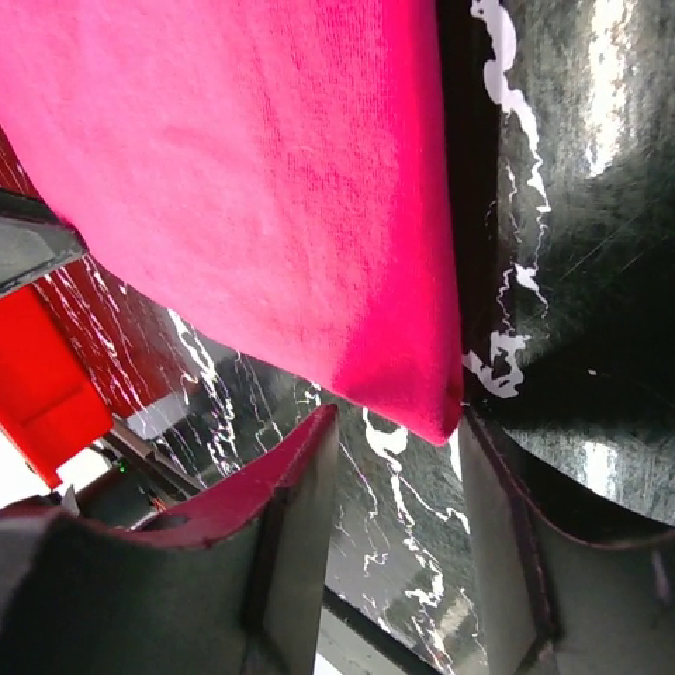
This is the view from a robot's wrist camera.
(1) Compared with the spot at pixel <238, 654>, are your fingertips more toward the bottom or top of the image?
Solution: top
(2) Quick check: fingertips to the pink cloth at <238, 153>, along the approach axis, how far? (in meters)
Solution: 0.029 meters
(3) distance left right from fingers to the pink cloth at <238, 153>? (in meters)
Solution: left 0.035 meters
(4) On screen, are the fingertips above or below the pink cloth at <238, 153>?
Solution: below
